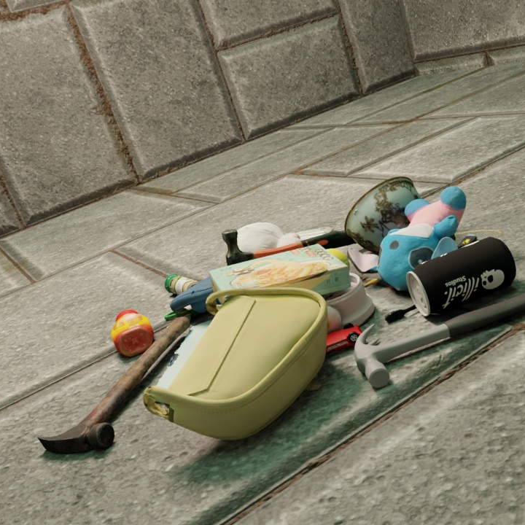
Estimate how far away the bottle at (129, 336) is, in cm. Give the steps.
Opposite edges: (130, 309), (130, 357)
Real size ≈ 8.8 cm
Apparent size = 357 - 309 = 48 px
Focal length ≈ 670 px
Distance from the camera = focal length * real size / apparent size = 670 * 8.8 / 48 = 122.8 cm
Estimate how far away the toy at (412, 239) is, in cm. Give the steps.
Opposite edges: (460, 188), (390, 286)
Real size ≈ 20.3 cm
Apparent size = sqrt((460 - 390)^2 + (286 - 188)^2) = 120 px
Distance from the camera = focal length * real size / apparent size = 670 * 20.3 / 120 = 113.3 cm
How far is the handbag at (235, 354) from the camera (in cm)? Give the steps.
Opposite edges: (145, 390), (303, 390)
Real size ≈ 20.8 cm
Apparent size = 303 - 145 = 158 px
Distance from the camera = focal length * real size / apparent size = 670 * 20.8 / 158 = 88.2 cm
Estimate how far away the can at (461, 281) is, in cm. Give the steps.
Opposite edges: (410, 296), (512, 256)
Real size ≈ 16.2 cm
Apparent size = sqrt((512 - 410)^2 + (296 - 256)^2) = 110 px
Distance from the camera = focal length * real size / apparent size = 670 * 16.2 / 110 = 98.7 cm
